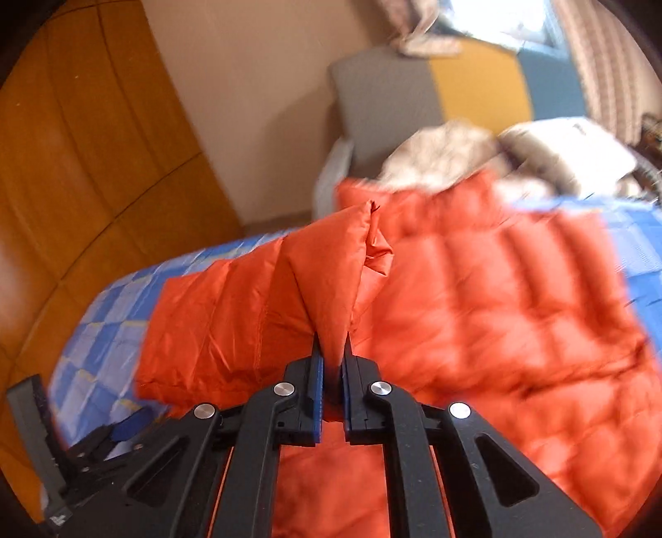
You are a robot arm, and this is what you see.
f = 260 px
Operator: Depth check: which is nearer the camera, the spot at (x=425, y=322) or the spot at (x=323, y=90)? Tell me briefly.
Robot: The spot at (x=425, y=322), it seems.
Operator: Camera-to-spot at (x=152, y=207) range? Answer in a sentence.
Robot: I'd say 38.8 in.
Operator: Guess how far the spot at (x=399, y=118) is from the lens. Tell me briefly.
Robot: Approximately 30.1 in.
